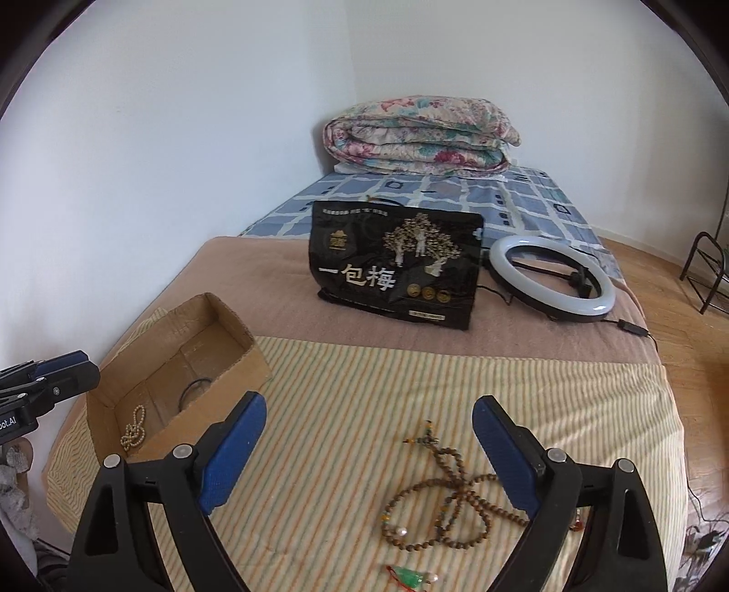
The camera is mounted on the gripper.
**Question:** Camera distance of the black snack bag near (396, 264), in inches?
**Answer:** Approximately 14.1in.

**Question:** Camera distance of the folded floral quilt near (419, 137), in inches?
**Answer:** Approximately 34.4in.

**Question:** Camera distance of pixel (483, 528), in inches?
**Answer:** Approximately 7.1in.

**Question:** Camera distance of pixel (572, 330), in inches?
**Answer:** Approximately 13.1in.

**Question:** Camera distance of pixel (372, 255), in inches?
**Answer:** Approximately 14.4in.

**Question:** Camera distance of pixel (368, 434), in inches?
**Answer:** Approximately 10.5in.

